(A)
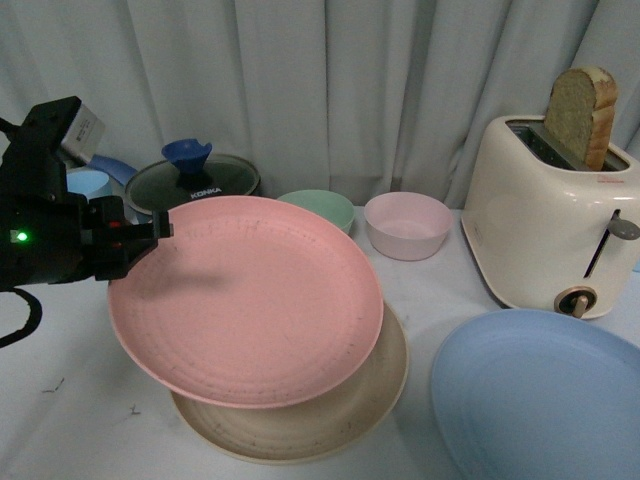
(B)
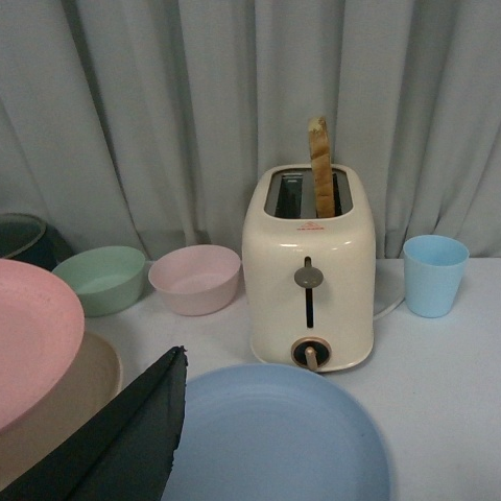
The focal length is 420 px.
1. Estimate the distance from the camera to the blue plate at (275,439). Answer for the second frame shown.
From the lens, the blue plate at (275,439) is about 14.3 in away.
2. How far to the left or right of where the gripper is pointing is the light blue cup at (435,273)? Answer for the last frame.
The lateral shift required before the jaws line up with the light blue cup at (435,273) is 5.4 in right.
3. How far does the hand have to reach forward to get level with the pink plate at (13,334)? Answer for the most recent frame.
For the fingertips to be even with the pink plate at (13,334), the arm must advance 8.0 in.
